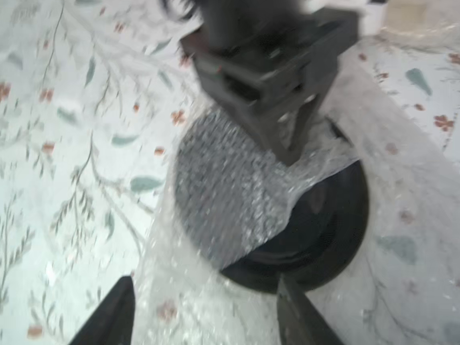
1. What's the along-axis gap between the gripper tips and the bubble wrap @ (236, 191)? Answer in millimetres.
122 millimetres
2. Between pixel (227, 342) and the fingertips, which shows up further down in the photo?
pixel (227, 342)
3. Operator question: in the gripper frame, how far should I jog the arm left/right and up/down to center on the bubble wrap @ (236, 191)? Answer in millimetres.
25 millimetres to the right, 48 millimetres down
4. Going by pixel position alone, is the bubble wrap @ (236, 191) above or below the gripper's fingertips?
above
